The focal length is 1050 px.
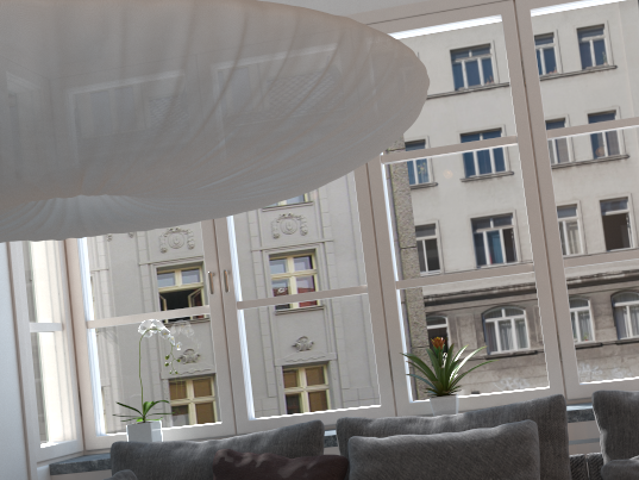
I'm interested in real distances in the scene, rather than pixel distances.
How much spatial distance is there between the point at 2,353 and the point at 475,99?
57672 millimetres

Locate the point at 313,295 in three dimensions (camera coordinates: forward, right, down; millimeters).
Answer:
(4424, -24, 236)

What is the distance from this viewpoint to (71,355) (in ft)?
15.1

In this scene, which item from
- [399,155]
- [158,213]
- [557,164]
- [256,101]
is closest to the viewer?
[256,101]

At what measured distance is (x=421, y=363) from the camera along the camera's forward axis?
4.02m

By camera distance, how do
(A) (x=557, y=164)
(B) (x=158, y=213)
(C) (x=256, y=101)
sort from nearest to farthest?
1. (C) (x=256, y=101)
2. (B) (x=158, y=213)
3. (A) (x=557, y=164)

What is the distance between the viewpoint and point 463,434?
3.52 metres

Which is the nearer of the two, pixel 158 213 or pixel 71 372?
pixel 158 213

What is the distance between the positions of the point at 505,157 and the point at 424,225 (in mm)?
6074

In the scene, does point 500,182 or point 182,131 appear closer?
point 182,131

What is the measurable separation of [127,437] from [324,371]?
57.4 metres

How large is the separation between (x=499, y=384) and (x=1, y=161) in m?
58.3

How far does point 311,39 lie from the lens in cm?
165

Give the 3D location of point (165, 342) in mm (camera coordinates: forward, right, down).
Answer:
(64278, -9324, 6244)

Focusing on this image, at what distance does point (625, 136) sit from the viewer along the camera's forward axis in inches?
2224

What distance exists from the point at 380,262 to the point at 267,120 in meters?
2.66

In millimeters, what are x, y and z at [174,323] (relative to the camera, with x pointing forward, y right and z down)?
(64262, -8812, 5083)

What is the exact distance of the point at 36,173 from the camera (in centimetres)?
174

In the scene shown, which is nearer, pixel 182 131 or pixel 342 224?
pixel 182 131

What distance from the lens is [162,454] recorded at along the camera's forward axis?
386cm

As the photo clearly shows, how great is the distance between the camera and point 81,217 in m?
2.29

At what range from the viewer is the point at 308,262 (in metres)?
62.2

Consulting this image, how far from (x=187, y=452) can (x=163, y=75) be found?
2.52 m
